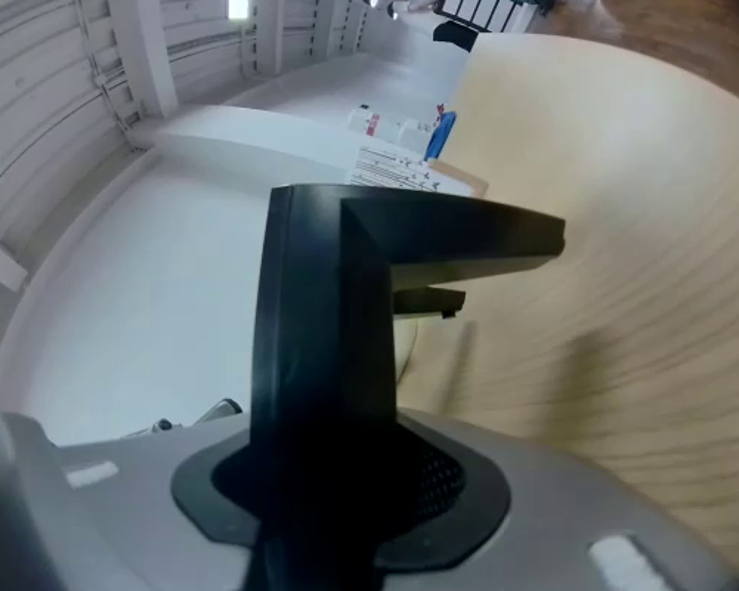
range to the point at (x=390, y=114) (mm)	2168
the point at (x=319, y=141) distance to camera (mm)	1152
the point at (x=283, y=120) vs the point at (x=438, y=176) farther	point at (x=283, y=120)
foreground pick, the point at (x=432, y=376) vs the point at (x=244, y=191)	point at (x=432, y=376)
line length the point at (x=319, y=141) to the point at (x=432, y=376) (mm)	1425
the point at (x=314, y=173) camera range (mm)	1130
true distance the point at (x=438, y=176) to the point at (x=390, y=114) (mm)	2794
